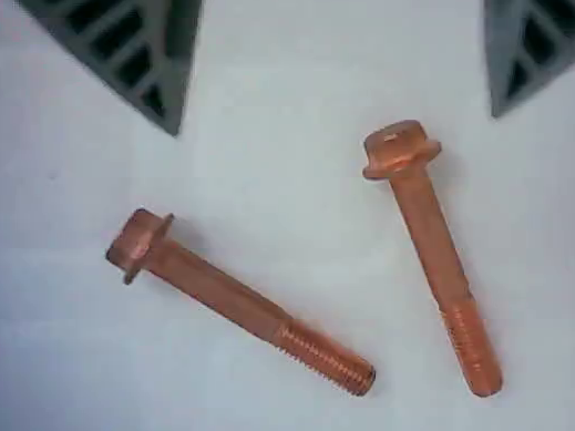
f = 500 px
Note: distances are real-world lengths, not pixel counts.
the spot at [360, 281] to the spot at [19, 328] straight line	17.8 cm.
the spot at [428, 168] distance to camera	27.5 cm.
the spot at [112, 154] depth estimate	27.7 cm.
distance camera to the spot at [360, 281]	26.7 cm.
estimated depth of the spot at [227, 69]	28.4 cm.
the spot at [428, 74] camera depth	28.1 cm.
